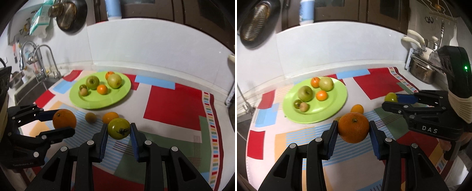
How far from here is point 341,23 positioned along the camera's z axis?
0.256 meters

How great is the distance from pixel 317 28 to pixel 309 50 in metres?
0.097

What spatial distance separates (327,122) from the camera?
21.4 cm

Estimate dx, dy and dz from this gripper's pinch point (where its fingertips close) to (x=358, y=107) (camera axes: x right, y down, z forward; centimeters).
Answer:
(1.2, -1.6, 9.0)

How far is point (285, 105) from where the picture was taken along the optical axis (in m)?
0.225

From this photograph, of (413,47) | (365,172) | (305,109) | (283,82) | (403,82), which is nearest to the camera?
(365,172)

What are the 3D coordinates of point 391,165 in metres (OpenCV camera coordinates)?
(0.025, 0.044, 0.045)

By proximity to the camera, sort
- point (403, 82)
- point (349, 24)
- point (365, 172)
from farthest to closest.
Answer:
point (403, 82) → point (349, 24) → point (365, 172)

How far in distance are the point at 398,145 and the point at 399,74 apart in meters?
0.487

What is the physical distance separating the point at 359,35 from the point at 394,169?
16.75 inches

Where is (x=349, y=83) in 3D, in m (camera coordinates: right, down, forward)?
(-0.017, -0.062, 0.347)

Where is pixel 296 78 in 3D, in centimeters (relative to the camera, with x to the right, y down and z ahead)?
(-24.2, -8.9, 31.7)

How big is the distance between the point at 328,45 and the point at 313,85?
171mm

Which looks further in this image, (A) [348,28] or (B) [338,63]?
(B) [338,63]

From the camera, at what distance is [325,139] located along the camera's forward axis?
0.076 meters

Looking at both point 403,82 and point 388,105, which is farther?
point 403,82

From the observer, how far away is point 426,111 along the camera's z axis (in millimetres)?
88

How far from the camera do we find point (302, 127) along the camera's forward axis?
0.195 metres

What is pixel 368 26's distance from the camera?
0.977 ft

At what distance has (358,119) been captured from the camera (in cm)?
10.3

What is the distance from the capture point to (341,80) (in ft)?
1.180

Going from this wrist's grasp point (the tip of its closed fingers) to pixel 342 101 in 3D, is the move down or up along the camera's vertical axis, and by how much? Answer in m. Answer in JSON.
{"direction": "up", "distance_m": 0.031}

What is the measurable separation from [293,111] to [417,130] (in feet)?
0.923

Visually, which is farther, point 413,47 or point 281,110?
point 413,47

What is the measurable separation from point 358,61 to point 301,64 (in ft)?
0.838

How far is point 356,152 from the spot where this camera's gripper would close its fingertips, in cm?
8.0

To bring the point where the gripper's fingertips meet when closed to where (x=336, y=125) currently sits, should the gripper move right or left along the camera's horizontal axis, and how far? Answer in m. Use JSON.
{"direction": "left", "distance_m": 0.020}
